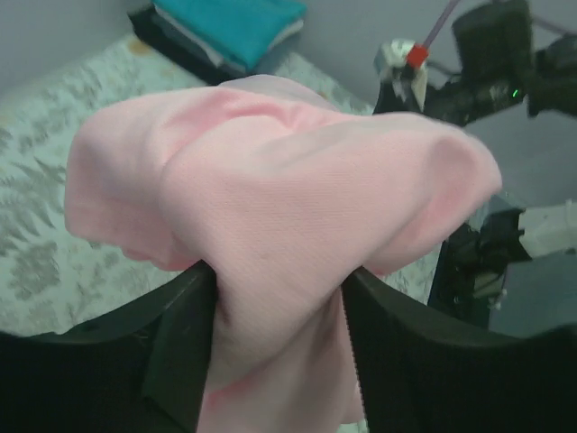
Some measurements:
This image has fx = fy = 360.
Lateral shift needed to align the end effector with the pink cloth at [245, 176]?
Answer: Estimate: 0.4 in left.
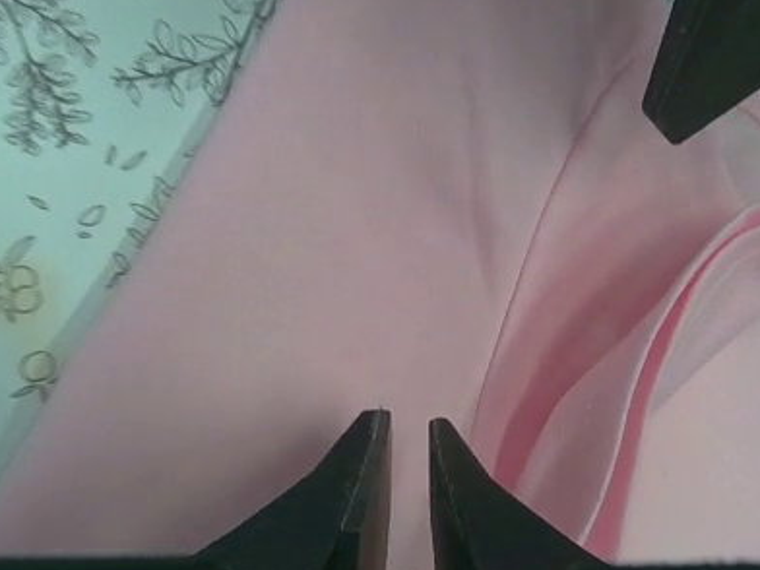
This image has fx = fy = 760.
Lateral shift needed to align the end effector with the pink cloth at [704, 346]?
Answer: Estimate: 3.3 in right.
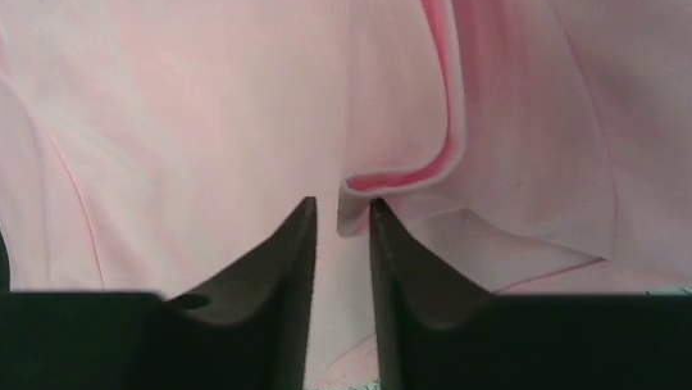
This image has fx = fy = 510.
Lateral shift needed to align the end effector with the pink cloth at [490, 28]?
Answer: Estimate: 1.7 in right.
